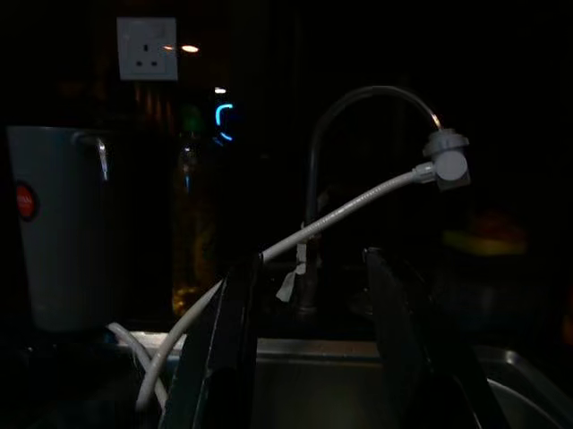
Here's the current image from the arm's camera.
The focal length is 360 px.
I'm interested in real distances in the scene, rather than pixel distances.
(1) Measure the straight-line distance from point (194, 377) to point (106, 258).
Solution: 42.0 centimeters
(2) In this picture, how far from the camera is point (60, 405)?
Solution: 35.4 centimeters
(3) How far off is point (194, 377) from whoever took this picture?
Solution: 6.4 centimeters
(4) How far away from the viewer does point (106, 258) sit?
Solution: 43.4 centimeters
